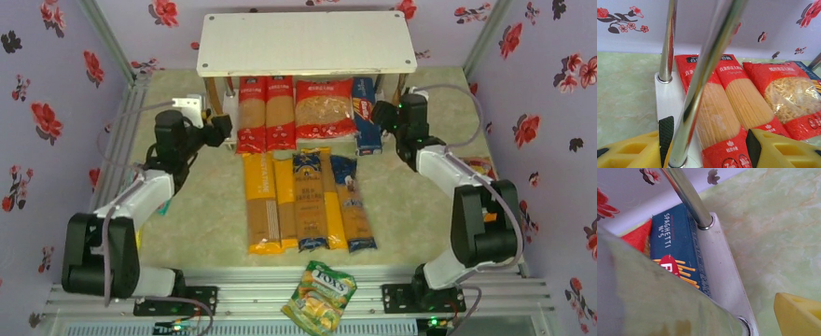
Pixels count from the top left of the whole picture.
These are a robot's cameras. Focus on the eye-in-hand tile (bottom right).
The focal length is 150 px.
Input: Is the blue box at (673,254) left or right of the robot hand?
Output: The answer is left.
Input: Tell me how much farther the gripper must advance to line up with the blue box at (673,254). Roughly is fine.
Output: 10 centimetres.
